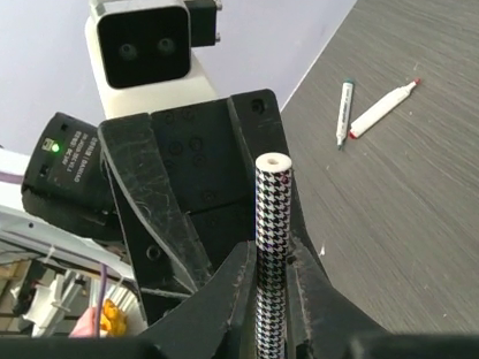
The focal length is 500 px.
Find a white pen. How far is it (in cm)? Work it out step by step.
Location: (392, 99)
Edge pixels: (349, 134), (418, 78)
Apparent size = sqrt((418 - 349)**2 + (134 - 78)**2) = 89 px
Physical size ~ 10.8 cm
Depth = focal length * physical size / apparent size = 500 * 10.8 / 89 = 60.7 cm
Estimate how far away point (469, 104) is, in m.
0.494
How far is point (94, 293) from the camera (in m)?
1.242
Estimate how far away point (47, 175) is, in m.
0.285
